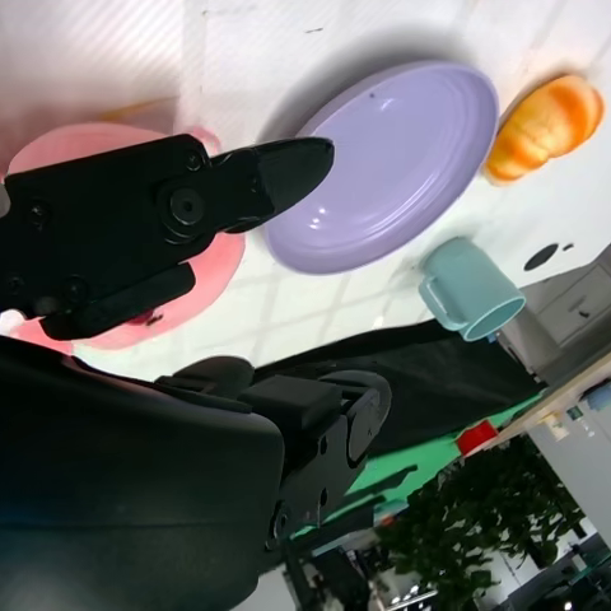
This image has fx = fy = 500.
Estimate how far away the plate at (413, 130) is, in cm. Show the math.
Physical span ≈ 18.6 cm
Edges: (281, 261), (474, 69)
Apparent span = √((474 − 281)² + (261 − 69)²) = 272 px
Distance from the camera = focal length × physical span ÷ apparent span = 500 × 18.6 ÷ 272 = 34.2 cm
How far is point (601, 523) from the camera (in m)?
2.373
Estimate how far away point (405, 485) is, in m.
1.317
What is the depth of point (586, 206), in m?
0.662
